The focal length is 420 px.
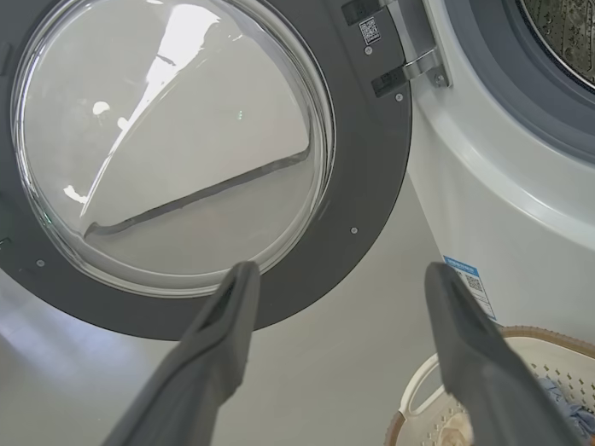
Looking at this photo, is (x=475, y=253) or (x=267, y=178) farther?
(x=475, y=253)

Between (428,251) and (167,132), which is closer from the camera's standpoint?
(167,132)

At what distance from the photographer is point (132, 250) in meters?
0.411

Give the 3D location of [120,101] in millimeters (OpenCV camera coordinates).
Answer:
(-149, -103, 356)

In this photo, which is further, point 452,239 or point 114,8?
point 452,239

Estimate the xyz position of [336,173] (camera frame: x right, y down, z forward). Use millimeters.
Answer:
(37, -50, 412)

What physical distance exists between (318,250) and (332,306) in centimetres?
38.4

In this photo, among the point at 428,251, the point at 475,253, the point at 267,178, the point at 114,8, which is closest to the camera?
the point at 114,8

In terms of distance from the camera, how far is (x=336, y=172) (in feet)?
1.349

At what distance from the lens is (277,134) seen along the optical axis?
38.4 centimetres

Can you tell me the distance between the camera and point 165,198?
1.294 feet

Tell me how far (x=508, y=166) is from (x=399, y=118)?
11.7cm

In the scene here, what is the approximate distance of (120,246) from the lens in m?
0.408

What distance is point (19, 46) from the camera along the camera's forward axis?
1.109ft

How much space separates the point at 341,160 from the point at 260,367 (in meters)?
0.474

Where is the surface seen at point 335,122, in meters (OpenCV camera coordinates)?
(0.034, -0.096, 0.391)

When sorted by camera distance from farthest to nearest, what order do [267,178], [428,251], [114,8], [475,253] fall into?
[428,251] → [475,253] → [267,178] → [114,8]

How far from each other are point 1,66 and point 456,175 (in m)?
0.432

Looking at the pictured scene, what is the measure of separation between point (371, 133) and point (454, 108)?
3.55 inches

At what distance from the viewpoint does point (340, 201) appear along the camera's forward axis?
16.80 inches

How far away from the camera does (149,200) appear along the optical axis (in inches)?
15.48

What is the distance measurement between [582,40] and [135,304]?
1.807 feet

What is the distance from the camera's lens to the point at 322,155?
1.320ft
